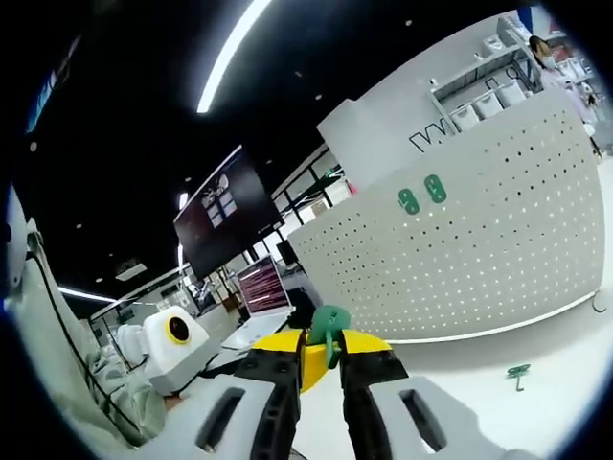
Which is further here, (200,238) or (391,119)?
(391,119)

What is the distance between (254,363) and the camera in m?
0.065

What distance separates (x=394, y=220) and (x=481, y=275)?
0.615ft

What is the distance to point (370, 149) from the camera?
2609 mm

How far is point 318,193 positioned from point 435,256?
4.077 m

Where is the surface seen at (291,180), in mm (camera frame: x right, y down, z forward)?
(-633, -1277, 4556)

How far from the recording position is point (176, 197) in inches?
104.55

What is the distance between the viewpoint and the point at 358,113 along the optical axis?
8.219 feet

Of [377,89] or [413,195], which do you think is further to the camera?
[377,89]

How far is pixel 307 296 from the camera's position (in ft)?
8.627

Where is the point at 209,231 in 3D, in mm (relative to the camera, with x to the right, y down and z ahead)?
(-470, -18, 779)

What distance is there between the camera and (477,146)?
0.198 m

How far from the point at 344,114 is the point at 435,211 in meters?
2.942

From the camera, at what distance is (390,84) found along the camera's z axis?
2097 mm

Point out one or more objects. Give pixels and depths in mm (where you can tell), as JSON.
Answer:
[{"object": "hook", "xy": [329, 326], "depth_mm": 121}, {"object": "white table", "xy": [536, 393]}, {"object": "wall screen", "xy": [218, 206], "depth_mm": 738}]

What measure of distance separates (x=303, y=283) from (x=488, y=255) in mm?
2626

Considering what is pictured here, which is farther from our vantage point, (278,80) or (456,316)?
(278,80)

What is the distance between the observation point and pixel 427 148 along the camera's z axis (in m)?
2.181
